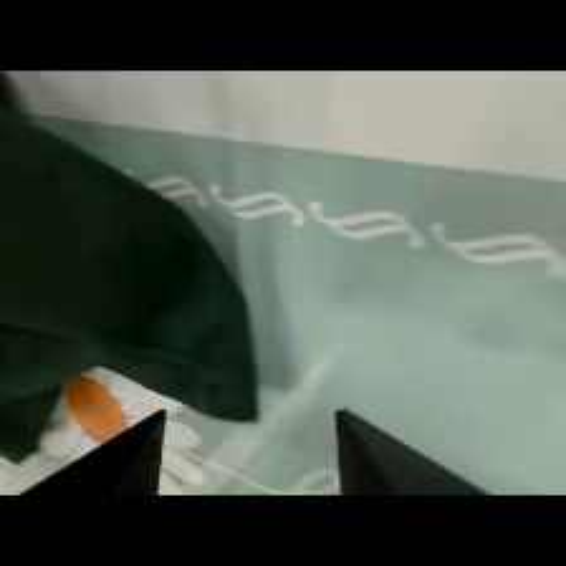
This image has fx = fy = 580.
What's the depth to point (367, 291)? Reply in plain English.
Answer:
The depth of point (367, 291) is 16.8 centimetres.
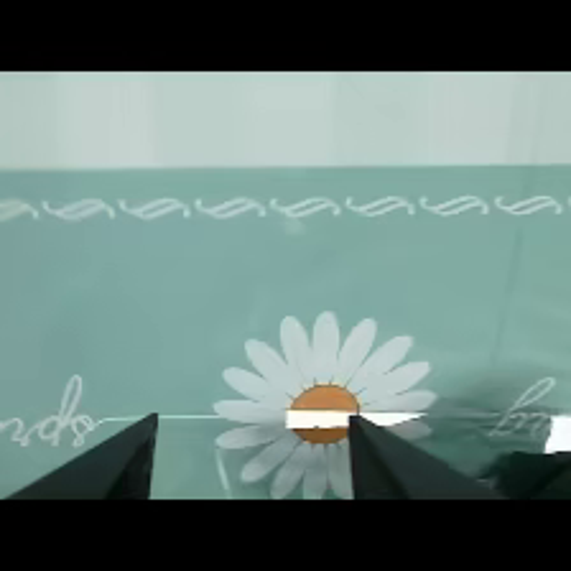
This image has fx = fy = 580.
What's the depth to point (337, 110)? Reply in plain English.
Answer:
The depth of point (337, 110) is 26.2 centimetres.
